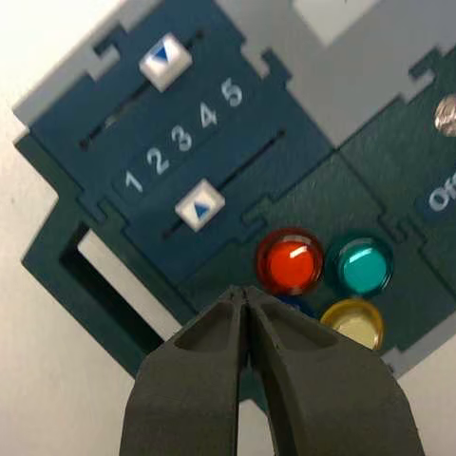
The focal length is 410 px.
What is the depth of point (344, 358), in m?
0.08
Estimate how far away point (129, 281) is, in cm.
28.5
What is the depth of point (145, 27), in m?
0.18
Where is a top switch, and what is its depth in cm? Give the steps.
Location: (166, 61)
Endpoints: (148, 78), (181, 46)
Apparent size = sqrt((181 - 148)^2 + (78 - 46)^2) = 46 px
Real size: about 2.0 cm
Depth = focal length * real size / apparent size = 410 * 2.0 / 46 = 17.8 cm
